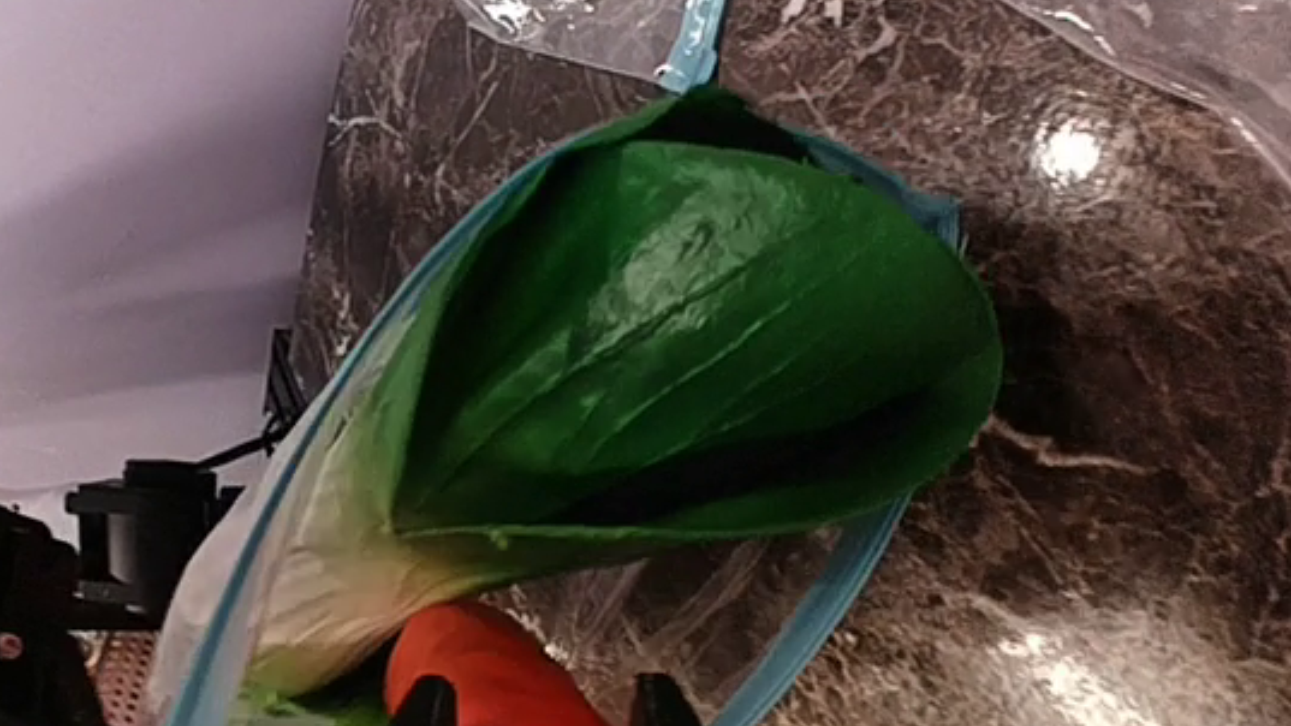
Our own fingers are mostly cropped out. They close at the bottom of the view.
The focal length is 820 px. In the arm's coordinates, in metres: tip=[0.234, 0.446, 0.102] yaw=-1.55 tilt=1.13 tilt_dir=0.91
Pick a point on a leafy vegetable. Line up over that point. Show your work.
Leafy vegetable: pixel (686, 340)
Where the gripper would land: (946, 595)
Gap right in the picture ≈ 0.008 m (measured parallel to the ground, though from here the point appears left of the landing spot)
Gap up in the picture ≈ 0.047 m
Picture right, in the arm's axes = (cos(yaw), sin(yaw)) = (cos(-1.55), sin(-1.55)) = (0.021, -1.000)
Picture up, in the arm's axes = (-sin(yaw), cos(yaw)) = (1.000, 0.021)
Move = gap right · picture right + gap up · picture up = 0.008 · (0.021, -1.000) + 0.047 · (1.000, 0.021) = (0.047, -0.007) m
Goal = tip + move = (0.234, 0.446) + (0.047, -0.007) = (0.281, 0.439) m
Length of the move = √(0.047² + (-0.007)²) = 0.048 m
Lined up already (within 0.02 m)? 0.048 ≥ 0.02, so no
